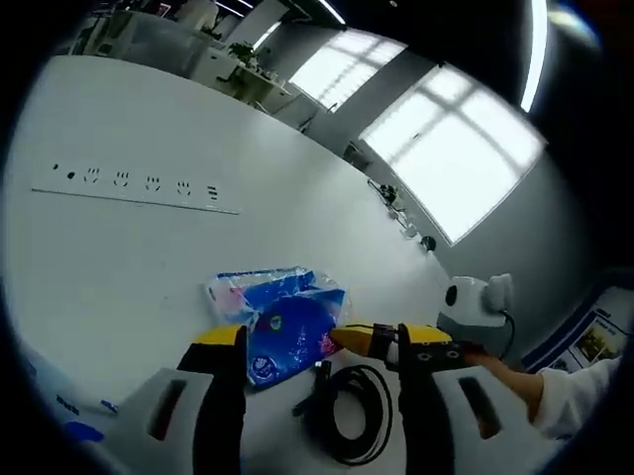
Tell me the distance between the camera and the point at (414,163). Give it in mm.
2121
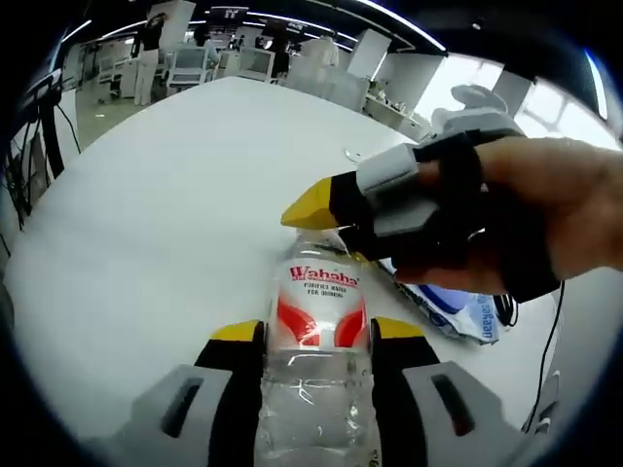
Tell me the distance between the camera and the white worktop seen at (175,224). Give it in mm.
145
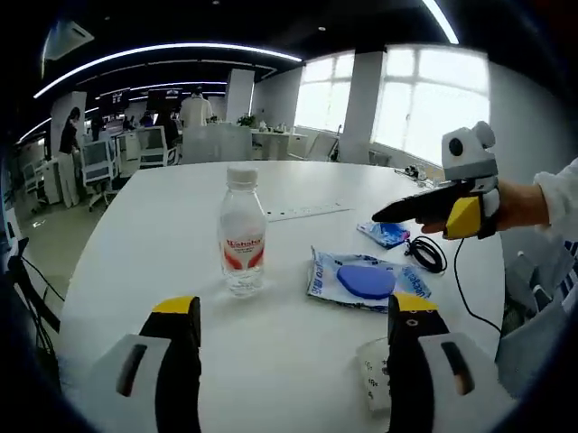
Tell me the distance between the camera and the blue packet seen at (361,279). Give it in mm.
286
